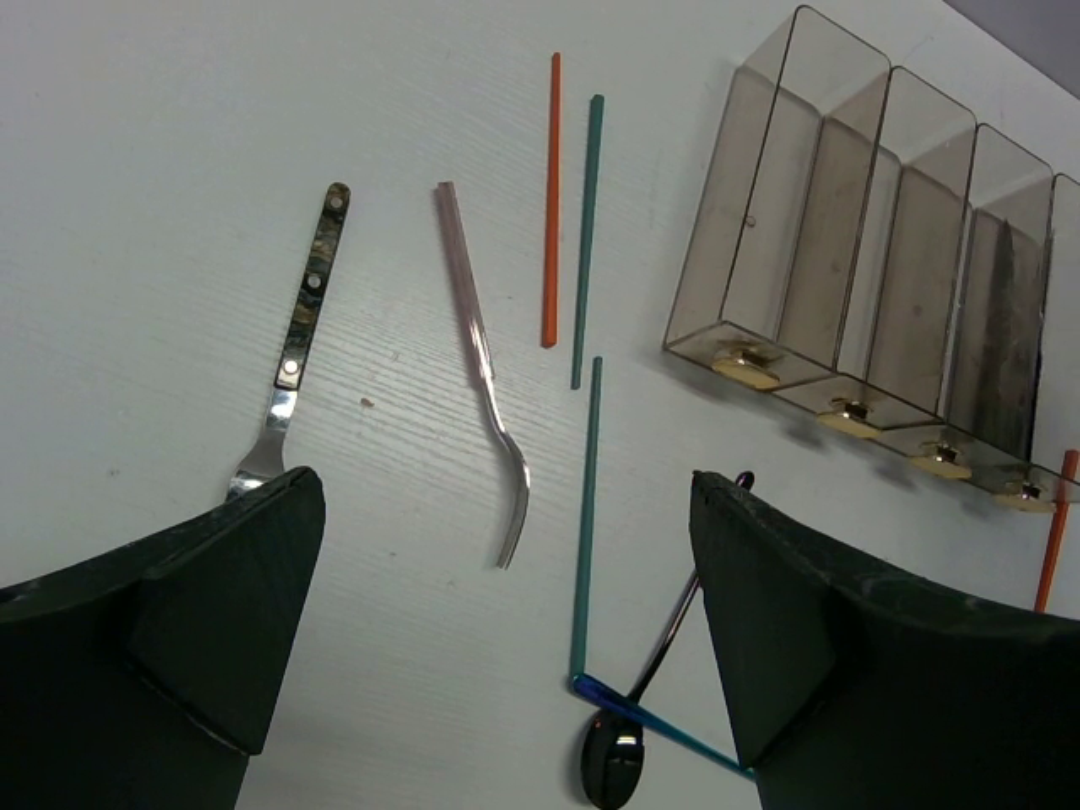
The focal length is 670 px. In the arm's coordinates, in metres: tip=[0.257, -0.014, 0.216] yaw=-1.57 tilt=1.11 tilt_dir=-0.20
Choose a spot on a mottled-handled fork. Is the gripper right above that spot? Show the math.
Mottled-handled fork: at (264, 463)
Where the gripper would land: (372, 513)
Error right in the picture ≈ -0.054 m
Error up in the picture ≈ 0.024 m
Picture right, in the arm's axes = (cos(yaw), sin(yaw)) = (cos(-1.57), sin(-1.57)) = (0.001, -1.000)
Picture up, in the arm's axes = (-sin(yaw), cos(yaw)) = (1.000, 0.001)
Move = error right × picture right + error up × picture up = -0.054 × (0.001, -1.000) + 0.024 × (1.000, 0.001) = (0.024, 0.054) m
Goal = tip + move = (0.257, -0.014) + (0.024, 0.054) = (0.281, 0.040) m
Length of the move = √(0.024² + 0.054²) = 0.059 m
Lined up (within 0.02 m)? 0.059 ≥ 0.02, so no
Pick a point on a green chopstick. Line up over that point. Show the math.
Green chopstick: at (598, 100)
Where the gripper would land: (372, 513)
Error right in the picture ≈ 0.125 m
Error up in the picture ≈ 0.258 m
Picture right, in the arm's axes = (cos(yaw), sin(yaw)) = (cos(-1.57), sin(-1.57)) = (0.001, -1.000)
Picture up, in the arm's axes = (-sin(yaw), cos(yaw)) = (1.000, 0.001)
Move = error right × picture right + error up × picture up = 0.125 × (0.001, -1.000) + 0.258 × (1.000, 0.001) = (0.258, -0.125) m
Goal = tip + move = (0.257, -0.014) + (0.258, -0.125) = (0.515, -0.139) m
Length of the move = √(0.258² + (-0.125)²) = 0.287 m
Lined up already (within 0.02 m)? 0.287 ≥ 0.02, so no
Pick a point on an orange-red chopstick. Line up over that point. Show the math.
Orange-red chopstick: at (549, 333)
Where the gripper would land: (372, 513)
Error right in the picture ≈ 0.094 m
Error up in the picture ≈ 0.104 m
Picture right, in the arm's axes = (cos(yaw), sin(yaw)) = (cos(-1.57), sin(-1.57)) = (0.001, -1.000)
Picture up, in the arm's axes = (-sin(yaw), cos(yaw)) = (1.000, 0.001)
Move = error right × picture right + error up × picture up = 0.094 × (0.001, -1.000) + 0.104 × (1.000, 0.001) = (0.104, -0.094) m
Goal = tip + move = (0.257, -0.014) + (0.104, -0.094) = (0.361, -0.108) m
Length of the move = √(0.104² + (-0.094)²) = 0.140 m
Lined up already (within 0.02 m)? 0.140 ≥ 0.02, so no
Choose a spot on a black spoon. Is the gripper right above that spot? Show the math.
Black spoon: at (613, 750)
Where the gripper would land: (372, 513)
Error right in the picture ≈ 0.127 m
Error up in the picture ≈ -0.122 m
Picture right, in the arm's axes = (cos(yaw), sin(yaw)) = (cos(-1.57), sin(-1.57)) = (0.001, -1.000)
Picture up, in the arm's axes = (-sin(yaw), cos(yaw)) = (1.000, 0.001)
Move = error right × picture right + error up × picture up = 0.127 × (0.001, -1.000) + (-0.122) × (1.000, 0.001) = (-0.122, -0.127) m
Goal = tip + move = (0.257, -0.014) + (-0.122, -0.127) = (0.135, -0.141) m
Length of the move = √((-0.122)² + (-0.127)²) = 0.176 m
Lined up (within 0.02 m)? 0.176 ≥ 0.02, so no
